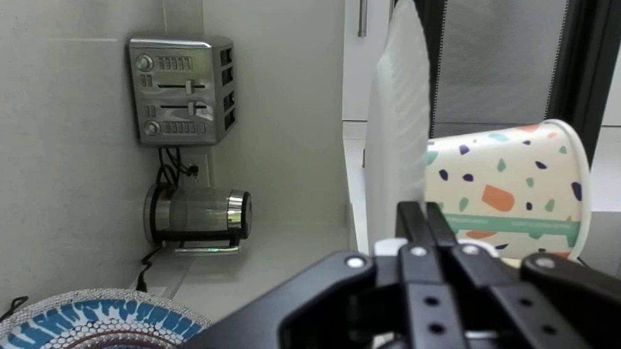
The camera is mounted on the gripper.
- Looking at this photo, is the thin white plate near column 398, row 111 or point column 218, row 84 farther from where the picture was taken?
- Point column 218, row 84.
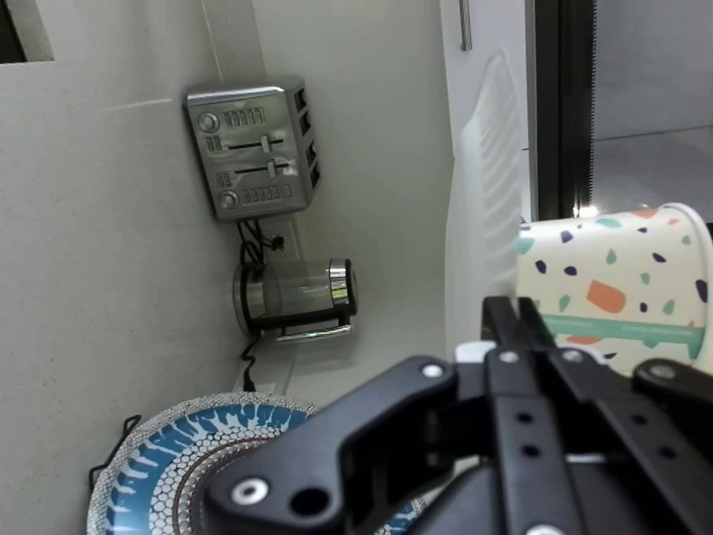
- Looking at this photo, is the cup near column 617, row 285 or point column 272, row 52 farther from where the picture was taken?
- Point column 272, row 52.
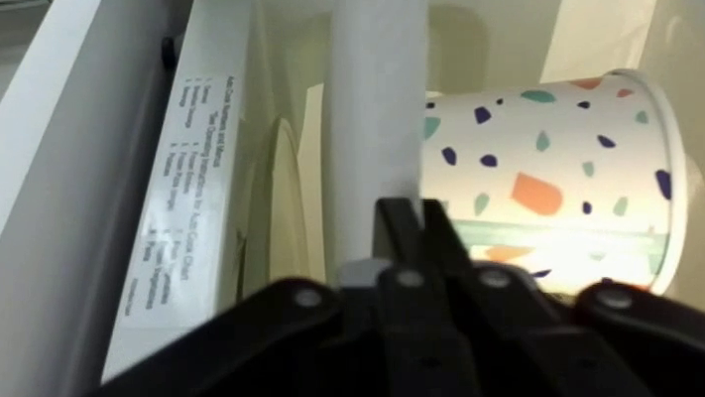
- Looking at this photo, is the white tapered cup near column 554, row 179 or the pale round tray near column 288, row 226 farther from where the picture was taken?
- The pale round tray.
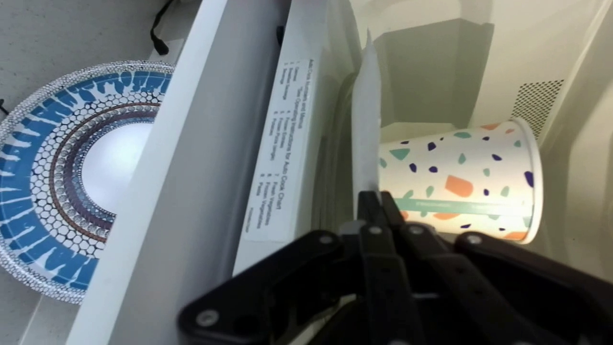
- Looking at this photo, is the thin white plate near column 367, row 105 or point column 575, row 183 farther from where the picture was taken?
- Point column 575, row 183.
